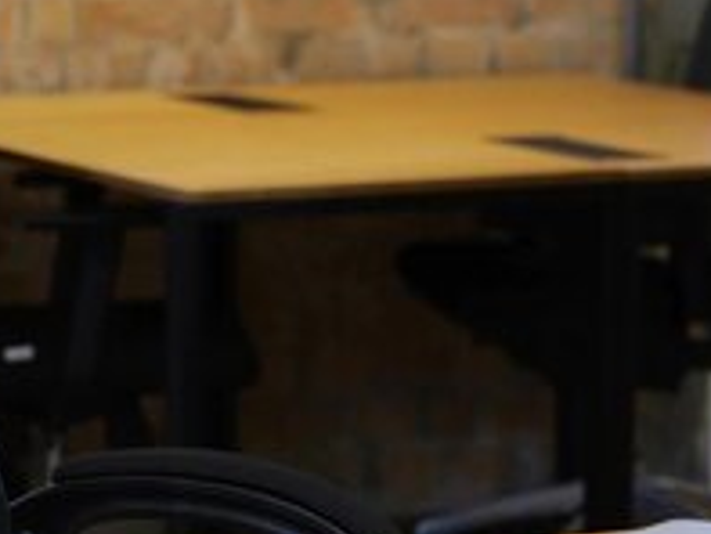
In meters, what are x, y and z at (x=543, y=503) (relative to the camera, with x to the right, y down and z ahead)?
(0.30, 0.38, 6.02)

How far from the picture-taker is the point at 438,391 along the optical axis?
6648mm

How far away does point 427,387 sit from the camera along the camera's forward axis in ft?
21.8

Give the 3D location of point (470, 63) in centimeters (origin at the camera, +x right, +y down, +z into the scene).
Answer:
(20, -36, 661)

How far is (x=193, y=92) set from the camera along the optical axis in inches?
246

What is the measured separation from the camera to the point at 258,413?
21.3 ft

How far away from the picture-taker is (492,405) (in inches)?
264

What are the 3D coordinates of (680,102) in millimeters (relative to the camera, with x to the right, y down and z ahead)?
(526, -266, 6115)

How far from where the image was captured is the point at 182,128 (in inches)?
222

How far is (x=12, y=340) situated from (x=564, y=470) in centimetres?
107

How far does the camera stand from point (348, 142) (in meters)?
5.49

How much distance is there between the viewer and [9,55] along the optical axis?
243 inches

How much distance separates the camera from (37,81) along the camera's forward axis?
20.4 ft

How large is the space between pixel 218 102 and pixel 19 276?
49cm

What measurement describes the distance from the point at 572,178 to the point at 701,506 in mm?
1463
